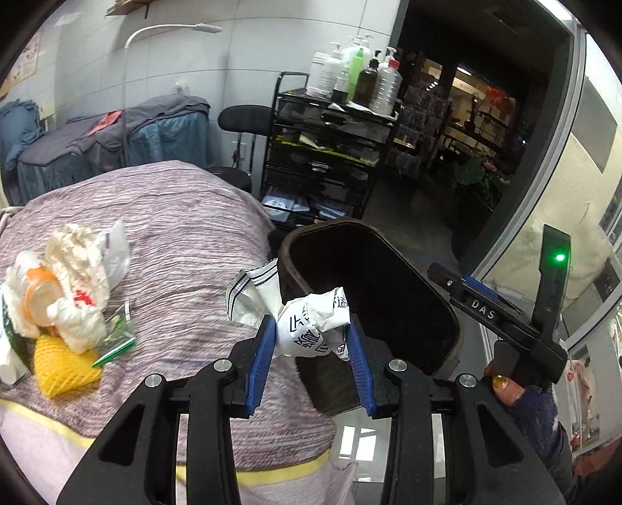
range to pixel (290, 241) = 34.9 cm.
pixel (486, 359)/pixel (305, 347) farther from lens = Pixel (486, 359).
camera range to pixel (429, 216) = 208.4 cm.
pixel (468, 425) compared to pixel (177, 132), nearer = Pixel (468, 425).
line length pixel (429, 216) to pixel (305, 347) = 231.4 cm.
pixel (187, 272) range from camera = 21.5 cm.
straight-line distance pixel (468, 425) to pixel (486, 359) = 141.8 cm.
